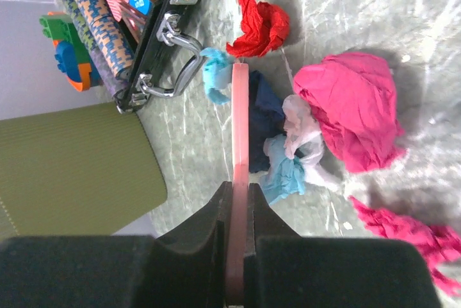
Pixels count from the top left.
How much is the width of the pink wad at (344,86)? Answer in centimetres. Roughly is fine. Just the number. 5
